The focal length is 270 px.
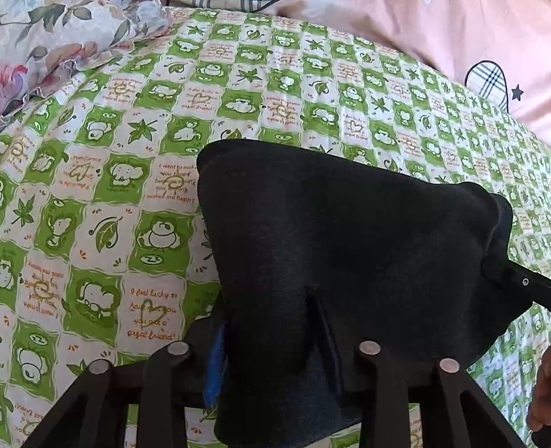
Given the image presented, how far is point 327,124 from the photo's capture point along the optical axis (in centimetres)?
25.1

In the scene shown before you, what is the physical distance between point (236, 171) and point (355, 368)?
3.94 inches

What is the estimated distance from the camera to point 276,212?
12.0 cm

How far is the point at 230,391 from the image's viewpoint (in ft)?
0.28

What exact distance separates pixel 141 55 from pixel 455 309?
362mm

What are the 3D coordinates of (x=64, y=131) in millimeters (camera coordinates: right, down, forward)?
(-180, -80, 171)

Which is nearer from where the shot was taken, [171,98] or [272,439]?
[272,439]

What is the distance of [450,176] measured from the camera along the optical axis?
28.3 cm

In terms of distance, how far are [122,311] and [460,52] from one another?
0.60 meters

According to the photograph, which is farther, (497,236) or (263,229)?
(497,236)

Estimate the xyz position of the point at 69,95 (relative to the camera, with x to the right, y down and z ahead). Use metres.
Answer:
(-0.200, -0.126, 0.186)

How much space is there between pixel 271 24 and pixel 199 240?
1.045 ft

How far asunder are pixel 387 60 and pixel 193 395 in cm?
43.8

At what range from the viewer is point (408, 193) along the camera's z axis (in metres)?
0.14

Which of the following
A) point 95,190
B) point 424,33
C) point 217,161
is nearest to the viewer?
point 217,161

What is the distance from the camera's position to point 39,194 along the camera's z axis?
14.4 cm

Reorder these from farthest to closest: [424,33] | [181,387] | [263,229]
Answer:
1. [424,33]
2. [263,229]
3. [181,387]

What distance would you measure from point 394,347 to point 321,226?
0.223 ft

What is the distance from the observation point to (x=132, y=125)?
19.5cm

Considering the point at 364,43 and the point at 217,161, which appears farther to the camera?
the point at 364,43

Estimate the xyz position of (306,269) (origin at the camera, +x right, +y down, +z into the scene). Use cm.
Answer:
(1.3, 1.9, 11.4)

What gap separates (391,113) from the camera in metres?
0.29

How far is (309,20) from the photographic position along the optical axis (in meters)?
0.32
